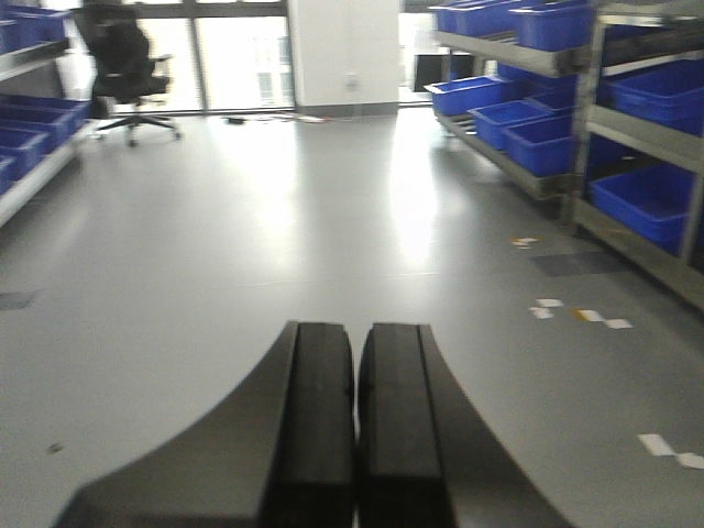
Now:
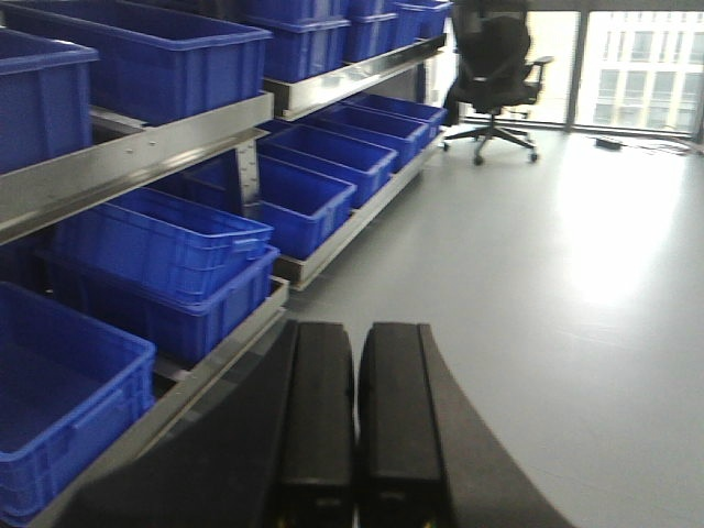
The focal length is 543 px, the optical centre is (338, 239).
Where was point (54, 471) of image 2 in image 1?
out of view
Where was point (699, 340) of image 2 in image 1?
[476, 279]
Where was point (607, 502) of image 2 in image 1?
hidden
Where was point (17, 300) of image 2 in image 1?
out of view
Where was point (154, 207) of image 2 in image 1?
out of view
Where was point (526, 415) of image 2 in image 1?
hidden
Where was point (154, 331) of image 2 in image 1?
out of view
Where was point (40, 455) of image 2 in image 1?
out of view
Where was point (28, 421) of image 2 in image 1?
out of view
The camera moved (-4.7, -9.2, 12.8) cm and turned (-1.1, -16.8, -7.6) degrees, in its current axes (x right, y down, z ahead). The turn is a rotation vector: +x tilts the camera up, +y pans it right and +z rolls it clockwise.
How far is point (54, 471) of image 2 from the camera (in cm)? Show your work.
In image 1: out of view, so can't triangulate
Depth ≈ 90.7 cm
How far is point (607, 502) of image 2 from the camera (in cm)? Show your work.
In image 1: hidden, so can't triangulate
Depth ≈ 118.9 cm
